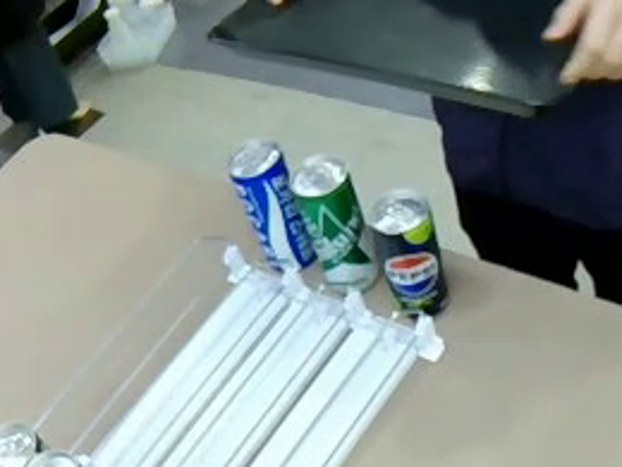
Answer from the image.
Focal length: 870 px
In camera coordinates, the spot at pixel [37, 247] has a depth of 1013mm.
Measured from the camera, the spot at pixel [517, 324] is 731mm away.
In this image, the depth of the spot at pixel [53, 20] is roughly 3196mm.
The range from the camera to the spot at pixel [257, 384] is 759mm.
Looking through the camera, the spot at pixel [159, 439] is about 749mm away.
The spot at pixel [383, 180] has a depth from the camera of 2237mm.
The estimated distance from the spot at pixel [383, 180] to the spot at pixel [257, 384] is 1520mm.
The camera depth at the spot at pixel [513, 441] is 654mm.
